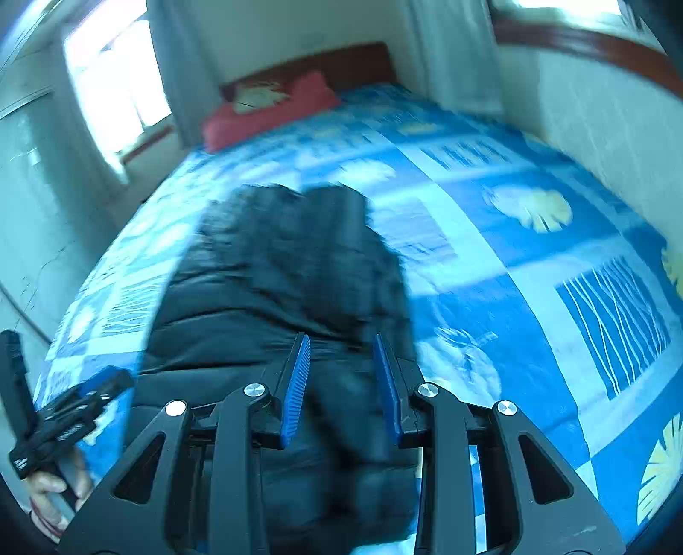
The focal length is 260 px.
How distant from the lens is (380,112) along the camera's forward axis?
35.57 inches

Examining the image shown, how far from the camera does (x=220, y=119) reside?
4.075 feet

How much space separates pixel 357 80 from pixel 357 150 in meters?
1.239

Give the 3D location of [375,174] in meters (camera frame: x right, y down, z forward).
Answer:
(0.062, -0.199, 0.486)

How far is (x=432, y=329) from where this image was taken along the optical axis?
0.235 metres

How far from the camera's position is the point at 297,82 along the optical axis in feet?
4.200

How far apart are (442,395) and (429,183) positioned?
1.360 feet

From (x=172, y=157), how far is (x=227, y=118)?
2.531 feet

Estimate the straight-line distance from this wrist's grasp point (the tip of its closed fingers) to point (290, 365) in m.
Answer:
0.046

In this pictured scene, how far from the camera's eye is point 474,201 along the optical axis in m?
0.351

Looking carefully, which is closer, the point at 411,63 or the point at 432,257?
the point at 432,257

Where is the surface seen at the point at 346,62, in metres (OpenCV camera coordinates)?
(0.021, -1.393, 1.294)

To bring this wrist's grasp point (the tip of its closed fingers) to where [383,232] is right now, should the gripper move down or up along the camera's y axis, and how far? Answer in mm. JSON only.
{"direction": "up", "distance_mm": 97}

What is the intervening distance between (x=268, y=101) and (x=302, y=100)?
194 mm

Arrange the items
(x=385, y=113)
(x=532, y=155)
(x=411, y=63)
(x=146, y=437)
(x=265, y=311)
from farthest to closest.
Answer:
(x=411, y=63) → (x=385, y=113) → (x=532, y=155) → (x=265, y=311) → (x=146, y=437)

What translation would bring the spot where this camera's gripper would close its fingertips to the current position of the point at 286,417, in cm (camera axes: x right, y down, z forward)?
(-1.7, 0.3, -6.3)

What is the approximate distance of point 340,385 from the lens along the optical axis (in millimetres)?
166

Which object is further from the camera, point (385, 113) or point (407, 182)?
point (385, 113)

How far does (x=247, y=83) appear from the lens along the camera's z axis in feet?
4.080

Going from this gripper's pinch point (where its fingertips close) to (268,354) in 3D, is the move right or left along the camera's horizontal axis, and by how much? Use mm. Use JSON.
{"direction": "left", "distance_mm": 55}

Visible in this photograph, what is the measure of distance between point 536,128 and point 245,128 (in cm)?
133.4

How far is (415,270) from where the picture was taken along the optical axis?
29.1 cm

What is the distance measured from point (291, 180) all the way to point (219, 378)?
0.496 meters

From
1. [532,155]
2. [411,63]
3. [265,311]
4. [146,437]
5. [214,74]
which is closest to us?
[146,437]

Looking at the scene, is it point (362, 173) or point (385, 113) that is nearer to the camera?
point (362, 173)

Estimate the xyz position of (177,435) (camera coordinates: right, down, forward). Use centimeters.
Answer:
(-4.3, 4.1, 4.9)

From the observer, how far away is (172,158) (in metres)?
1.610
